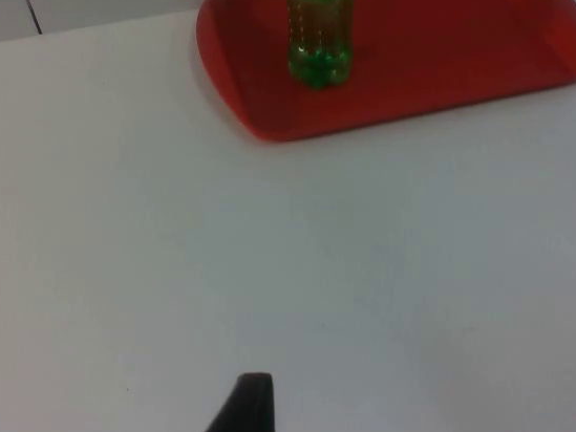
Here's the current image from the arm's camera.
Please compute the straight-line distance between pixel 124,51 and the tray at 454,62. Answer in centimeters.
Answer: 33.9 cm
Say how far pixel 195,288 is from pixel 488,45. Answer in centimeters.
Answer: 40.3 cm
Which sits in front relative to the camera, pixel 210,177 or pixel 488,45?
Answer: Pixel 210,177
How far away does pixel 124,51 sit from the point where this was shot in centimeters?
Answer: 68.5 cm
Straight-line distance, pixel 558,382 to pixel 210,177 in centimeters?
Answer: 31.5 cm
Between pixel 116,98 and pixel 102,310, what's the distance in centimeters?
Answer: 24.8 cm
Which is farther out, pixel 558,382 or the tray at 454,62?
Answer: The tray at 454,62
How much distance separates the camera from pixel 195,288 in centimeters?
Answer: 48.1 cm
